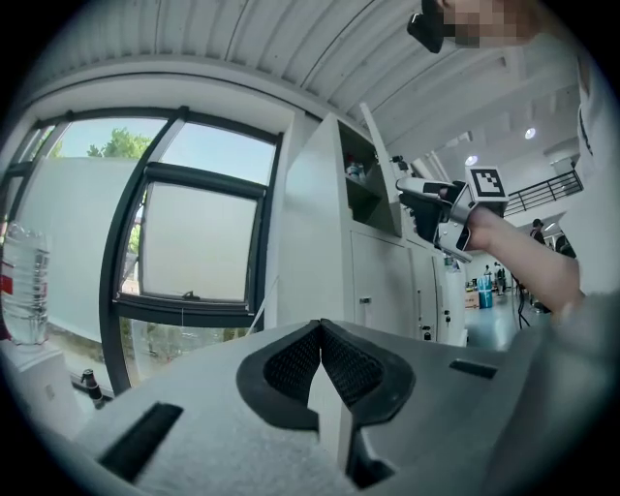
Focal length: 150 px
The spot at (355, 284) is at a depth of 0.29 m.
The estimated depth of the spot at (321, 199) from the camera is 0.39 m.
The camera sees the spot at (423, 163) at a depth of 3.44 m.
